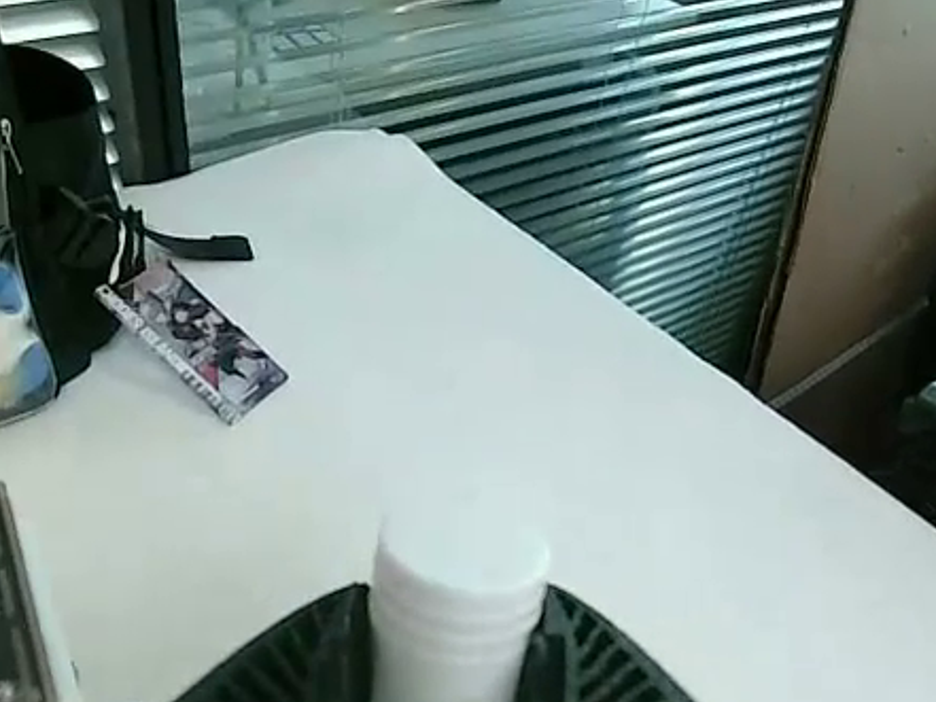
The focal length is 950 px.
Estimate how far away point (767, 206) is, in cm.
117.9
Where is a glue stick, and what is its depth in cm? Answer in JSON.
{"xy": [463, 622], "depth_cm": 12.2}
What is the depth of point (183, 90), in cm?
67.8
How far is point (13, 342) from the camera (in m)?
0.452
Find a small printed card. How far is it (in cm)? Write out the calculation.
Position in the image: (162, 308)
Opposite edges: (133, 280), (261, 402)
Span in pixels = √((261 − 133)² + (402 − 280)²) = 177 px
Actual span ≈ 9.3 cm
Depth = focal length × actual span ÷ span in pixels = 950 × 9.3 ÷ 177 = 49.9 cm
